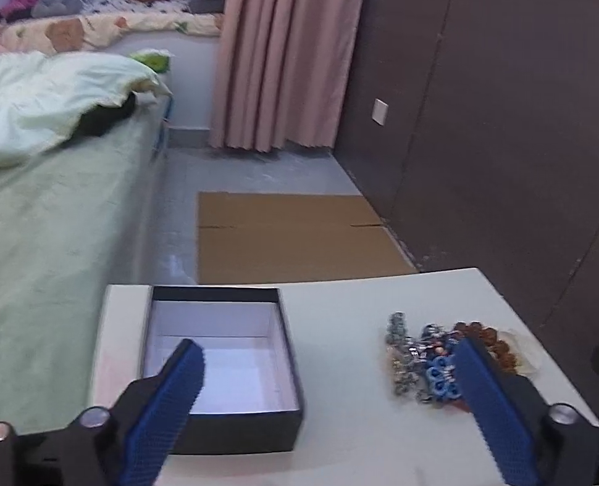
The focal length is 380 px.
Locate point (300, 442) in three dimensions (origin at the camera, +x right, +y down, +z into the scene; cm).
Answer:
(-0.2, 14.9, 25.6)

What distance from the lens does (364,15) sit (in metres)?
1.519

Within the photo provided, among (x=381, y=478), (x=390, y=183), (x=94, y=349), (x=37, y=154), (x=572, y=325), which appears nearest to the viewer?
(x=381, y=478)

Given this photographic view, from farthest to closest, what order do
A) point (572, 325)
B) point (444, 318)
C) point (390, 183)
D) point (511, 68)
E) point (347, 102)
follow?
1. point (347, 102)
2. point (390, 183)
3. point (511, 68)
4. point (572, 325)
5. point (444, 318)

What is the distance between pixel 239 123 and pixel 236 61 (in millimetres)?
287

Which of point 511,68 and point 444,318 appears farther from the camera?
point 511,68

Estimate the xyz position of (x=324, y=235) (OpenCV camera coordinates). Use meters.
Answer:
(0.087, -0.027, 1.329)

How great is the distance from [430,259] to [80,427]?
3.868 ft

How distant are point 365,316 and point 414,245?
923 mm

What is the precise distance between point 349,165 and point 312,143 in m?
0.236

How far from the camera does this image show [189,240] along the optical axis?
1195 millimetres

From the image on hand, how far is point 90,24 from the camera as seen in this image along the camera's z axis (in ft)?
4.325

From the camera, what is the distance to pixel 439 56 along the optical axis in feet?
3.405

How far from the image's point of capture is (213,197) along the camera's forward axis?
1.440 m

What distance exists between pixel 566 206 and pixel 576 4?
18.27 inches

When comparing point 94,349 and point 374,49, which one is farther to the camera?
point 374,49

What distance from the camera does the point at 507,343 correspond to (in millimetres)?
360

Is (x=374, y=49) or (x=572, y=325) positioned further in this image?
(x=374, y=49)

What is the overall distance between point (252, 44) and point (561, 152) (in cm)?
128.1

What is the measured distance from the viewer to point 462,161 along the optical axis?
985 millimetres

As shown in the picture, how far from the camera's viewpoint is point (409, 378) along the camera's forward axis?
0.305m

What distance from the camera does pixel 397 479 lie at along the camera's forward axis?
0.235 m

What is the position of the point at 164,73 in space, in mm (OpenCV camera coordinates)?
(-497, -604, 1212)
